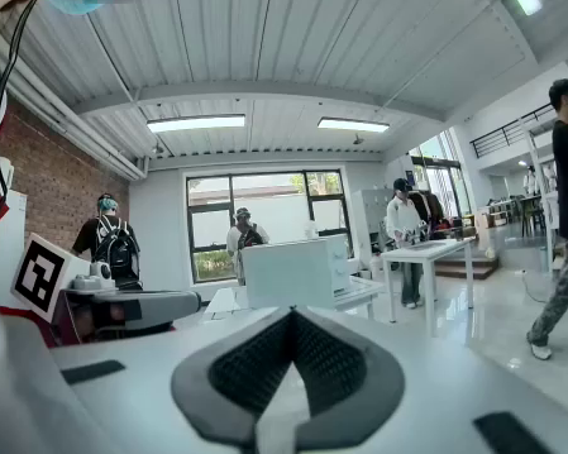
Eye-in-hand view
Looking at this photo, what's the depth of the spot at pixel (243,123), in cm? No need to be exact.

approximately 216 cm

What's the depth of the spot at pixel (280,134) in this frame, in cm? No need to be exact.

approximately 318 cm

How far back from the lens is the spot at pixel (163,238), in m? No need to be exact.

approximately 3.42 m

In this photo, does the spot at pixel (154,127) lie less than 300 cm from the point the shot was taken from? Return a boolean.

true

